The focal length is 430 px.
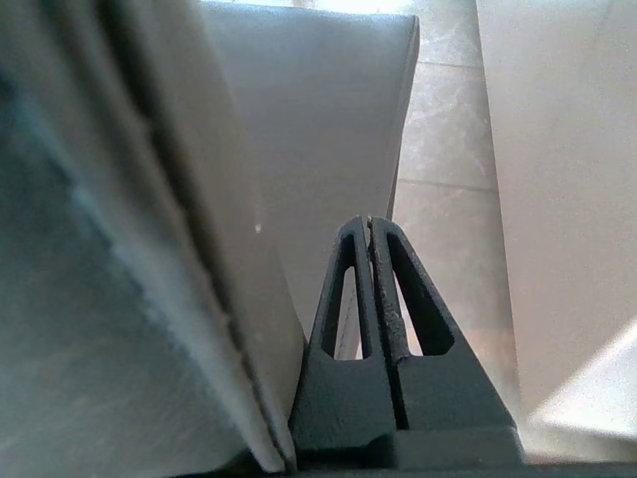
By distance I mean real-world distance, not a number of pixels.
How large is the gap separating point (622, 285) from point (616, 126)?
202 mm

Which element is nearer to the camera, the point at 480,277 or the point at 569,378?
the point at 569,378

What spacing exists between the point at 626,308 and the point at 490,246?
448 millimetres

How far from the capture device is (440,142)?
1046 mm

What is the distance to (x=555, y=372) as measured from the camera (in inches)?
21.59

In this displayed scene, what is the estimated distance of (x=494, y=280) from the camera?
0.81 meters

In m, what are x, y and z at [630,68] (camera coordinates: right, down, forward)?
(0.369, -0.203, 0.487)

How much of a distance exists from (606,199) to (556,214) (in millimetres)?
141

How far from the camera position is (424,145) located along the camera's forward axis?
1.04m

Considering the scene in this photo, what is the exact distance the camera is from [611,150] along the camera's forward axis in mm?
500

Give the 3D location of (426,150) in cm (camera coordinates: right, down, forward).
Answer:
(26.6, -21.6, 103.6)

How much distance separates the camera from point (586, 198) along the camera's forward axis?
0.55 meters

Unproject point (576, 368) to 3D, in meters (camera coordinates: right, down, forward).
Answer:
(0.309, 0.154, 0.493)

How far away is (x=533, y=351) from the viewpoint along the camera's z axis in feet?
2.10

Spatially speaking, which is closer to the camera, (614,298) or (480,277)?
(614,298)

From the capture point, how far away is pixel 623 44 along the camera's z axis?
508 mm

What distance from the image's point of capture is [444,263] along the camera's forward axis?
2.772 feet

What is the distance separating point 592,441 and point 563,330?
235 mm

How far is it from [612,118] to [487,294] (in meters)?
0.39

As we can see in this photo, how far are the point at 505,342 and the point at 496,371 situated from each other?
0.192 feet
